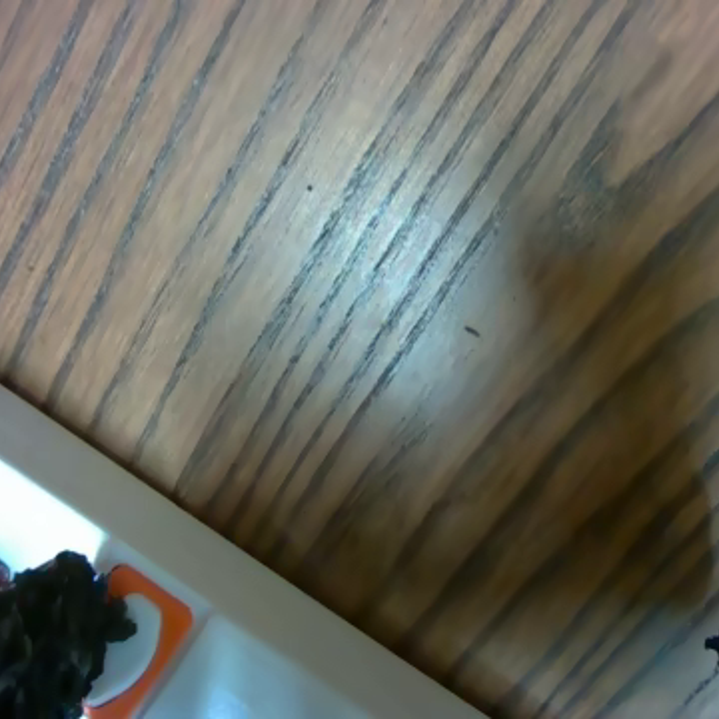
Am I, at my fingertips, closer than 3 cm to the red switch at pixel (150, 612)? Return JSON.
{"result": false}

